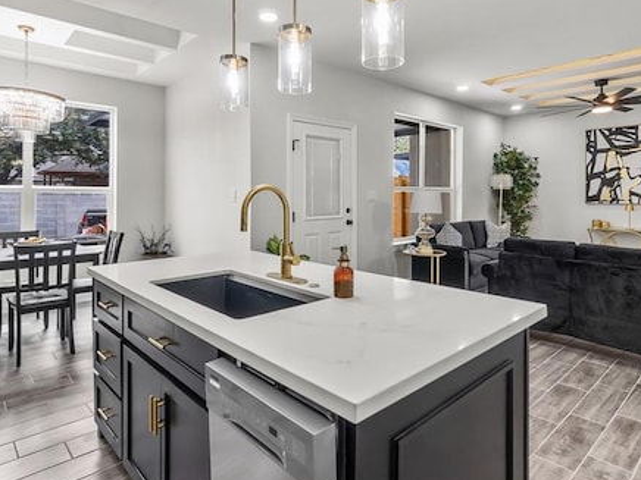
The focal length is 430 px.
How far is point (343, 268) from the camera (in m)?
1.57
